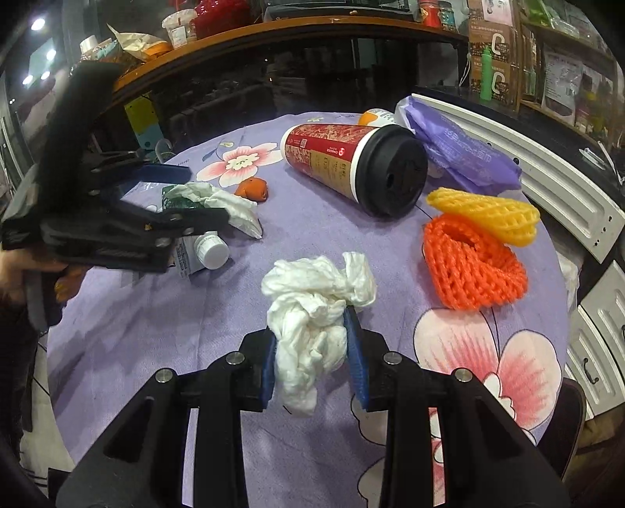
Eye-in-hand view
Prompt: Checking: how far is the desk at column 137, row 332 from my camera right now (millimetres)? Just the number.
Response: 175

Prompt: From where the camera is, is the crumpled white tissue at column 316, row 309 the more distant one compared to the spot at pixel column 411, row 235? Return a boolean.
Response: False

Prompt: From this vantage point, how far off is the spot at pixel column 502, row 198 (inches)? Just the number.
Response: 4.6

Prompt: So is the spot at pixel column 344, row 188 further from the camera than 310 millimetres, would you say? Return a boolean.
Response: False

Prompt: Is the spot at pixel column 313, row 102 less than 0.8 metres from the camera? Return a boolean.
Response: False

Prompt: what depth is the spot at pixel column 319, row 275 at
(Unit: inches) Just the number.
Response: 4.7

